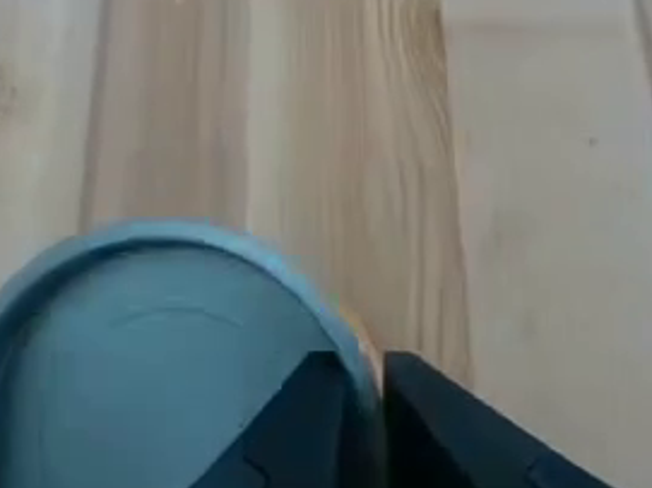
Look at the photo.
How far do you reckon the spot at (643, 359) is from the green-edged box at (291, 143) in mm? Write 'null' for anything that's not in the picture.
null

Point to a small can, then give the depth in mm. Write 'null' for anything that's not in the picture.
(123, 390), 114 mm

